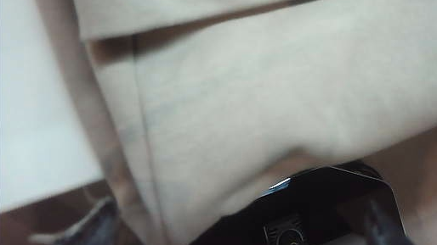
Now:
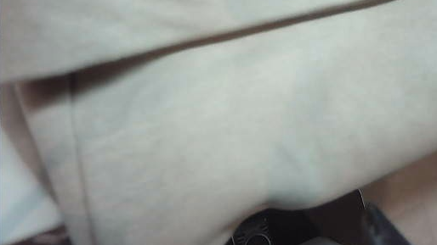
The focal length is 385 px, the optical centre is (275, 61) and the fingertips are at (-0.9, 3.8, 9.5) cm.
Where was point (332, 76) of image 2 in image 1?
[356, 45]
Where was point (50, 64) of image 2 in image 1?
[122, 25]
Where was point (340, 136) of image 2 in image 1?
[365, 98]
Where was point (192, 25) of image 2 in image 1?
out of view
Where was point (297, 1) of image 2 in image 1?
out of view
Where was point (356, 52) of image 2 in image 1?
[379, 24]
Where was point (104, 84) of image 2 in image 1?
[160, 47]
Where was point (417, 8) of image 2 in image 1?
out of view
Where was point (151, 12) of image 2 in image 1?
out of view
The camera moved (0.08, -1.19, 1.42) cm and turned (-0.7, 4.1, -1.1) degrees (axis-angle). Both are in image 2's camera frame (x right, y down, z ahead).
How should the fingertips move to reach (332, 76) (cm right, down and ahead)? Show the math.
In image 1: (356, 45)
Lens distortion: small
With the camera's turn undone = (356, 45) rotated by (0.7, -4.1, 1.1) degrees = (328, 42)
Shift in y = 42 - 76 = -34 px
Pixels from centre = 42 - 61 = -19 px
Depth = (focal length * move down - pixels from centre * move ahead) / shift = (385 * (-1.19) - (-19) * 1.42) / (-34) = (-458.15 - (-26.98)) / (-34) = -431.17 / (-34) = 12.7 cm
Right of the camera = (x - centre x) * depth / focal length = (332 - 275) * 12.7 / 385 = 1.9 cm
Down from the camera = (y - centre y) * depth / focal length = (76 - 61) * 12.7 / 385 = 0.5 cm
Offset = (right, down, depth) - fingertips = (1.9, 0.5, 12.7) - (-0.9, 3.8, 9.5) = (2.8, -3.3, 3.2) cm
Between the fingers? no
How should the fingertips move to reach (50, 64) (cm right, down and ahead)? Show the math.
In image 1: (122, 25)
Lens distortion: small
With the camera's turn undone = (122, 25) rotated by (0.7, -4.1, 1.1) degrees = (90, 16)
Shift in y = 16 - 64 = -48 px
Pixels from centre = 16 - 61 = -45 px
Depth = (focal length * move down - pixels from centre * move ahead) / shift = (385 * (-1.19) - (-45) * 1.42) / (-48) = (-458.15 - (-63.9)) / (-48) = -394.25 / (-48) = 8.2 cm
Right of the camera = (x - centre x) * depth / focal length = (50 - 275) * 8.2 / 385 = -4.8 cm
Down from the camera = (y - centre y) * depth / focal length = (64 - 61) * 8.2 / 385 = 0.1 cm
Offset = (right, down, depth) - fingertips = (-4.8, 0.1, 8.2) - (-0.9, 3.8, 9.5) = (-3.9, -3.7, -1.3) cm
Between the fingers? no
